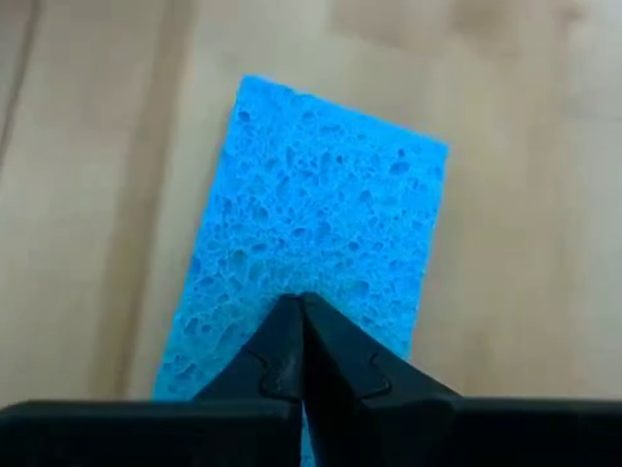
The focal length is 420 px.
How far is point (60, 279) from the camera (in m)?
0.108
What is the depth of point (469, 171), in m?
0.135
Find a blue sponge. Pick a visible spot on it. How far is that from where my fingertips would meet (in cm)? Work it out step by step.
Where the fingertips would meet: at (299, 310), depth ~ 11.0 cm
Blue sponge: at (318, 221), depth ~ 11.0 cm
Forward = object depth - fingertip depth = 11.0 - 11.0 = 0.0 cm
Right of the fingertips ~ 0.5 cm
Down from the fingertips ~ -2.3 cm
Total distance = sqrt(forward**2 + right**2 + down**2) = sqrt(0.0**2 + 0.5**2 + (-2.3)**2) = 2.4 cm
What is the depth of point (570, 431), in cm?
3.6
